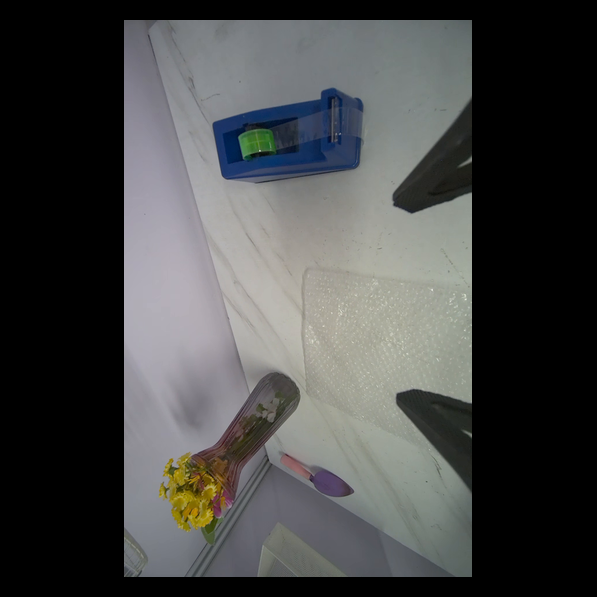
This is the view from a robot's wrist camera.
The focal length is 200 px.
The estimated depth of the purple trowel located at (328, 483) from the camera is 55 centimetres.
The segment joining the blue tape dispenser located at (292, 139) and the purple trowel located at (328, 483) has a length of 77 centimetres.
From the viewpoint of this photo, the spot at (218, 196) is 35 centimetres away.
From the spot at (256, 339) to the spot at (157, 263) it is 25 centimetres.
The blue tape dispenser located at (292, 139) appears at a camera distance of 20 centimetres.
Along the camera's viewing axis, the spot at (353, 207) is 25 centimetres out.
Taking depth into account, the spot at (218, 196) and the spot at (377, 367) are 40 centimetres apart.
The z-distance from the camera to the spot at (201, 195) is 37 centimetres.
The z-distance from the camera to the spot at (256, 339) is 47 centimetres.
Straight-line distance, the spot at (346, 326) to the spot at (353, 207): 18 centimetres.
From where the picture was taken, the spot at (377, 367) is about 34 centimetres away.
